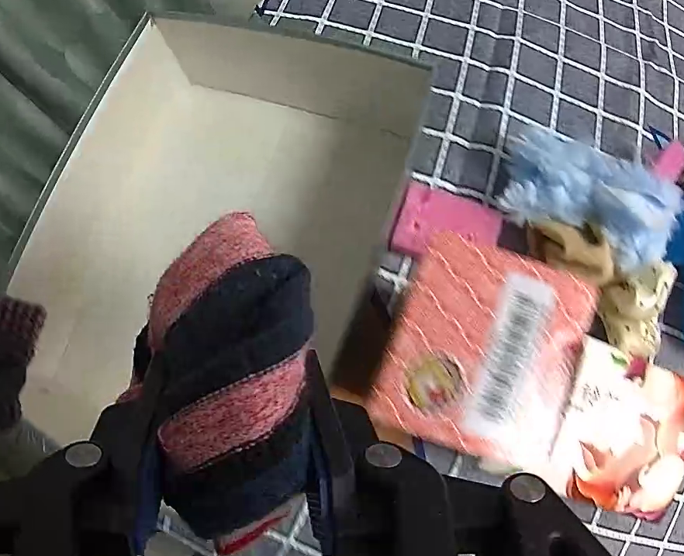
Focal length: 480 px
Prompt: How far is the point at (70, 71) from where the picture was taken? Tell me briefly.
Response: 73.4cm.

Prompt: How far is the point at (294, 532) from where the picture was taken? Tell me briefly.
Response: 29.0cm.

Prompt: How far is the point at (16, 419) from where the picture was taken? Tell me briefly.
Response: 14.6cm.

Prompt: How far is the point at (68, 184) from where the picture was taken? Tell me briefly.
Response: 26.8cm.

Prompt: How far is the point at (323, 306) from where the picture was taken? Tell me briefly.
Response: 32.6cm.

